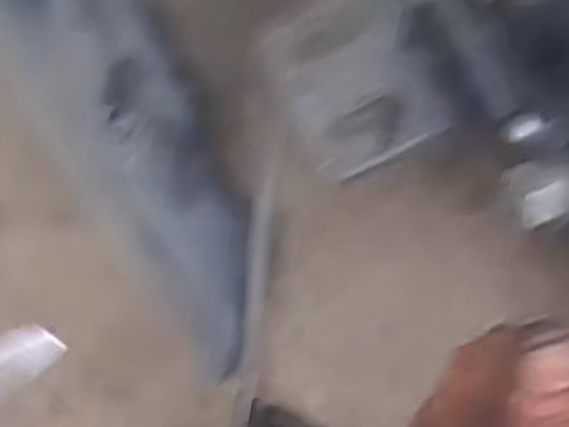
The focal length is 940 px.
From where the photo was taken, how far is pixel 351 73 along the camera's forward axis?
0.38 meters

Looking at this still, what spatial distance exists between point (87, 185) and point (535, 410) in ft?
1.08

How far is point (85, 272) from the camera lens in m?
0.51

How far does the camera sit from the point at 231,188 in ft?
1.74

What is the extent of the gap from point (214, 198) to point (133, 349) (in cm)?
9.4

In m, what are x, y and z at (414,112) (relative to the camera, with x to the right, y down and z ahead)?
(0.047, -0.038, 0.381)

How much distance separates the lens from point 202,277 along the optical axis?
1.686ft

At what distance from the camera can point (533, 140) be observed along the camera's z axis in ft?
1.11

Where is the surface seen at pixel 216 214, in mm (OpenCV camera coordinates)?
(-38, 1, 522)

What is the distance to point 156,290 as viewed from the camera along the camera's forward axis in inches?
20.17

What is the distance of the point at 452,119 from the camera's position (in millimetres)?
380

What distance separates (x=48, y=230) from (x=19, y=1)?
0.451ft

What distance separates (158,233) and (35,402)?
0.12 m

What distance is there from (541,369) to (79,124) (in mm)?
336

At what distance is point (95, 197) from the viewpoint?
519 mm

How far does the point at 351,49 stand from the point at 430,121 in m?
0.04

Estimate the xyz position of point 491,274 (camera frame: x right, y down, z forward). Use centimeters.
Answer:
(11.5, 3.7, 57.5)

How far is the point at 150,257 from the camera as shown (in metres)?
0.52
